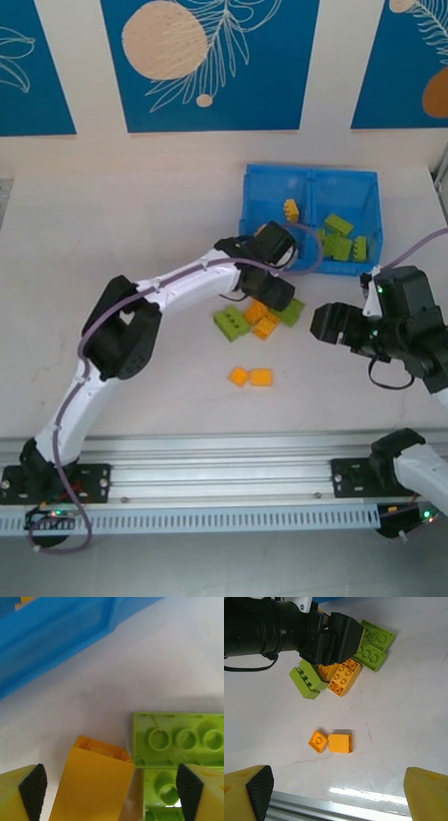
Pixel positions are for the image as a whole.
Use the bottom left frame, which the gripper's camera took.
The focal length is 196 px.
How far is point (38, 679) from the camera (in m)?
0.121
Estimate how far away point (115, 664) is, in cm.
12.3
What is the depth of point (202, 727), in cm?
11.7
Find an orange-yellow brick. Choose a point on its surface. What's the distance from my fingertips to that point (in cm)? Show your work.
Where the fingertips would meet: at (111, 774), depth ≈ 9.4 cm
Orange-yellow brick: at (93, 786), depth ≈ 9.1 cm
Ahead = object depth − fingertip depth = 9.1 − 9.4 = -0.3 cm
Right of the fingertips ≈ -0.8 cm
Down from the fingertips ≈ 0.5 cm
Straight-line distance = √(ahead² + right² + down²) = √((-0.3)² + (-0.8)² + 0.5²) = 1.0 cm
